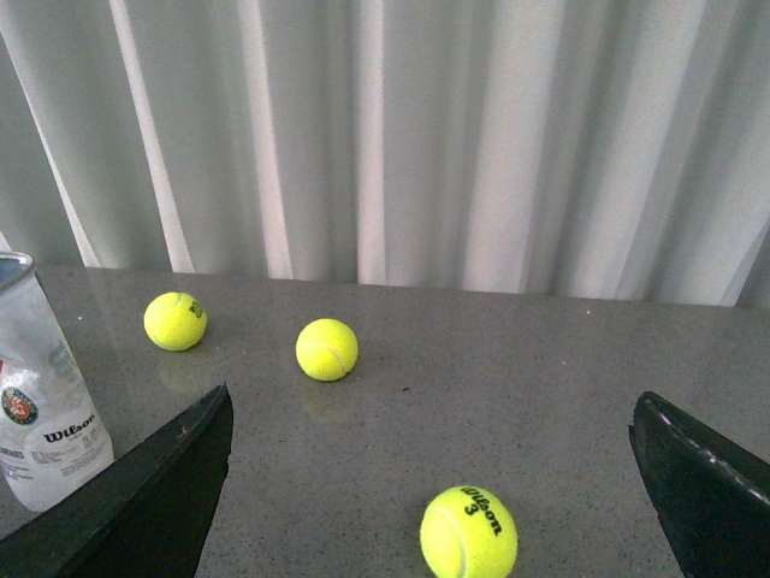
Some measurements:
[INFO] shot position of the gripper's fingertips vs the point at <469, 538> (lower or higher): higher
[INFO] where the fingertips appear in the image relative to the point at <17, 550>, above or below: above
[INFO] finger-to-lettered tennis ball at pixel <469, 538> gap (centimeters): 25
